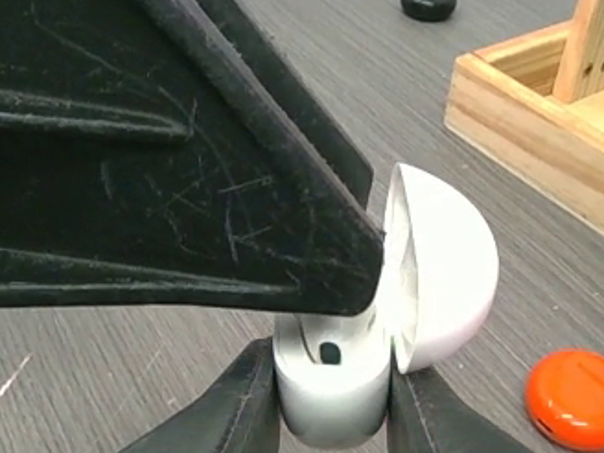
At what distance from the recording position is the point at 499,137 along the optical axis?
1.516 feet

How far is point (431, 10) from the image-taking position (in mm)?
626

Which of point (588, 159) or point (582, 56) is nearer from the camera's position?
point (588, 159)

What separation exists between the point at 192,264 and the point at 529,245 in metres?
0.342

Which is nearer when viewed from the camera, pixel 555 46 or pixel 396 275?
pixel 396 275

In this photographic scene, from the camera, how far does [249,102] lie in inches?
3.71

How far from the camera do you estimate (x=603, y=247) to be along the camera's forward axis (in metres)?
0.413

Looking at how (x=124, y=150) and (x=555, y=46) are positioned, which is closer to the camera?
(x=124, y=150)

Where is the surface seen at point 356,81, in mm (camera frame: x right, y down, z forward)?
(42, -108, 551)

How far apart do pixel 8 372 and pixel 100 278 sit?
26.4cm

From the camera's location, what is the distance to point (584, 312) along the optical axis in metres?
0.373

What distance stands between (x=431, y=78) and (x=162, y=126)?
1.607ft

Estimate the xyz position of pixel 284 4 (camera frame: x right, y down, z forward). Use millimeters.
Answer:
(-14, -195, 652)

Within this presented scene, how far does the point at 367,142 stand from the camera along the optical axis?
48.8 cm

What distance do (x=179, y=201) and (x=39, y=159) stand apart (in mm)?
18

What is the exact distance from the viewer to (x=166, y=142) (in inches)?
3.78

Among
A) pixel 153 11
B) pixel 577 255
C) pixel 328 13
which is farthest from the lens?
pixel 328 13

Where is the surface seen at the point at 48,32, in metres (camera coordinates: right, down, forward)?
(-0.030, -0.023, 0.090)

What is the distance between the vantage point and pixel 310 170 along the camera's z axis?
99mm

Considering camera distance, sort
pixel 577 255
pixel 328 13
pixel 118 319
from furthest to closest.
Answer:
pixel 328 13
pixel 577 255
pixel 118 319

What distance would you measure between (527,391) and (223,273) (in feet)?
0.825

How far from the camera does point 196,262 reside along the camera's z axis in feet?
0.338
